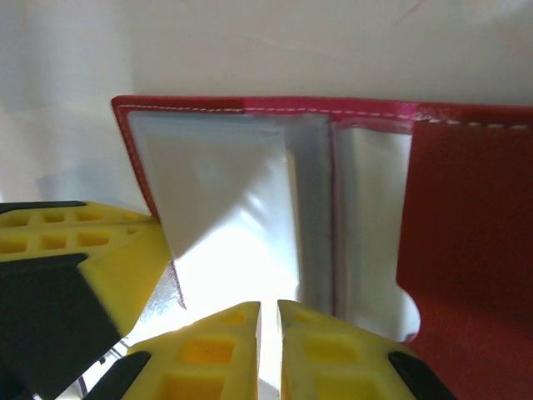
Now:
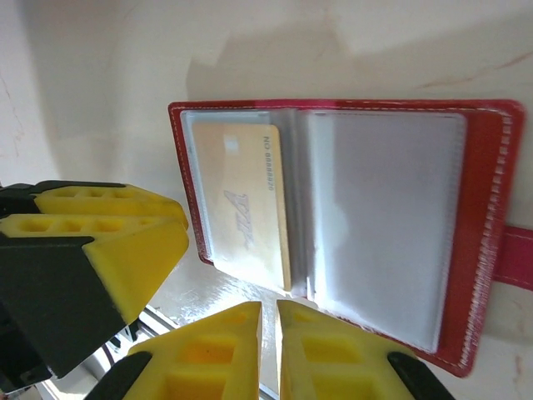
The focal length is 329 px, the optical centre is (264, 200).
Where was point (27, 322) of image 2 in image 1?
moved
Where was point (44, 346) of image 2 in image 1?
moved
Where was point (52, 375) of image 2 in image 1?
moved
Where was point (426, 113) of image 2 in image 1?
out of view
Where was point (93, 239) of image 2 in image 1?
moved
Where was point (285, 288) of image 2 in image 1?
hidden
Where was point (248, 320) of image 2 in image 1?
on the gripper
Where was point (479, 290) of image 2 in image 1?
out of view
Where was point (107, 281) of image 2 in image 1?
moved
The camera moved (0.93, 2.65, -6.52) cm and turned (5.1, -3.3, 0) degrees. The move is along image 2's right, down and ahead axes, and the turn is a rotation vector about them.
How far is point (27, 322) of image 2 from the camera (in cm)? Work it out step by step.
Match in image 1: it moved, so can't triangulate
Estimated depth ~ 11.0 cm
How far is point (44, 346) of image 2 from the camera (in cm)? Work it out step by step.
Match in image 1: it moved, so can't triangulate
Estimated depth ~ 11.5 cm
